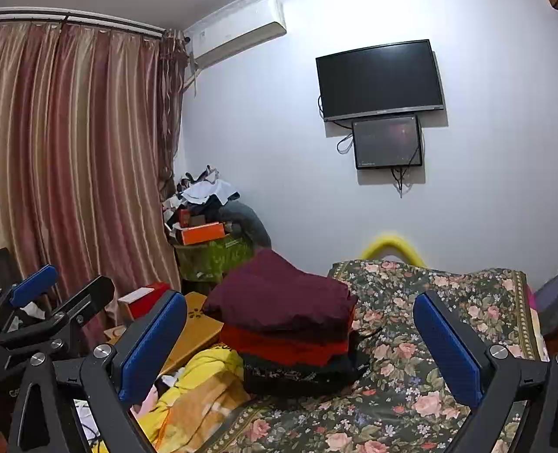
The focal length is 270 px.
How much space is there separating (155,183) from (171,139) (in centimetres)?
46.2

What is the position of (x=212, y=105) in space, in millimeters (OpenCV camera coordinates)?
(-562, -1001, 2023)

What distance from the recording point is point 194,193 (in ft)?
5.84

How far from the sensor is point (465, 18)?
0.95 m

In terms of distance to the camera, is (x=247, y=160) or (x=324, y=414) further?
(x=247, y=160)

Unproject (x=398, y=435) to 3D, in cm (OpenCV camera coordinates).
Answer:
(19.8, 36.7, 32.4)

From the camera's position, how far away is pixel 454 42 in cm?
105.1

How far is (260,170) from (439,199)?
1.23 metres

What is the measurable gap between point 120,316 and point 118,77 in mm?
1725

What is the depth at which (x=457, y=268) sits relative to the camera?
1376 mm

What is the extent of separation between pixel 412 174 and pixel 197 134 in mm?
1743

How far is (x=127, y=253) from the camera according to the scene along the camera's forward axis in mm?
1652

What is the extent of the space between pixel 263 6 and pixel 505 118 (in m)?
1.78

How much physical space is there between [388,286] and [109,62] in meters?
2.31

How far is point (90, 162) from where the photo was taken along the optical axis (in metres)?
1.45

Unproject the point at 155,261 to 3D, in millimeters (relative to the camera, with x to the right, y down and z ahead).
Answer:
(-892, 259, 1787)

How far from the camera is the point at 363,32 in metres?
1.32

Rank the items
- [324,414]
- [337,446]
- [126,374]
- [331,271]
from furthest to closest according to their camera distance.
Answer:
[331,271]
[324,414]
[337,446]
[126,374]

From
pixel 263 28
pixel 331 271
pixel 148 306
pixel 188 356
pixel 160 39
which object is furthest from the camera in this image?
pixel 160 39

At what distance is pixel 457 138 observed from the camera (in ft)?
3.99

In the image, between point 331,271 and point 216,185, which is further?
point 216,185

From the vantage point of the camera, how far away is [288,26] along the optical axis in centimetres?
154.7
